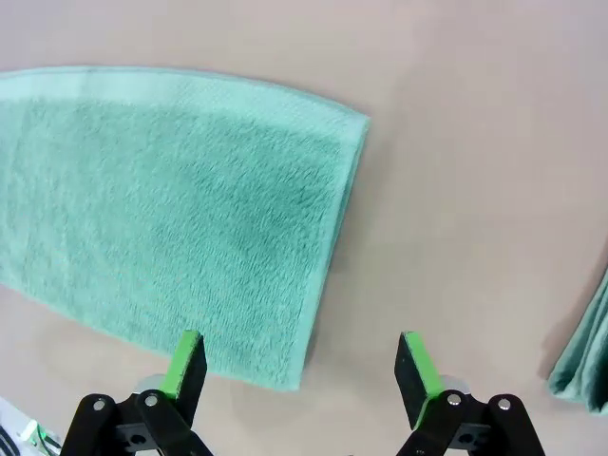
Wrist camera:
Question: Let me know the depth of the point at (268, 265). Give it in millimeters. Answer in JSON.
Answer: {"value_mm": 190}

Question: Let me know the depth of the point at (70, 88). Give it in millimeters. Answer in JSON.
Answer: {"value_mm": 172}

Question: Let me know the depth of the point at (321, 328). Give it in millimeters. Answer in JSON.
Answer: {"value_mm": 200}

